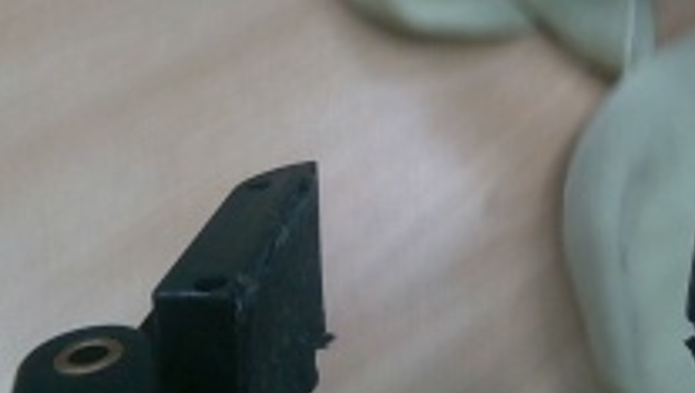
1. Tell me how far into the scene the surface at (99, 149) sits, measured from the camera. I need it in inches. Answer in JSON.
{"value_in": 6.9}
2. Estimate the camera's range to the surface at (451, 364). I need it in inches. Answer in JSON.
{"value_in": 5.8}
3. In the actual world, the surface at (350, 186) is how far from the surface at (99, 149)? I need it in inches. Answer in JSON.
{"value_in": 2.3}
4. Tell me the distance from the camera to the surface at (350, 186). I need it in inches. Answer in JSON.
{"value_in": 6.7}
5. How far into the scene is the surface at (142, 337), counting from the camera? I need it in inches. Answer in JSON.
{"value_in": 2.9}
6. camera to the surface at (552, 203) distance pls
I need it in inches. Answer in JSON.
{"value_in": 6.7}
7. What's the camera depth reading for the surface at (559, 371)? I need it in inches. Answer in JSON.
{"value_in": 5.7}
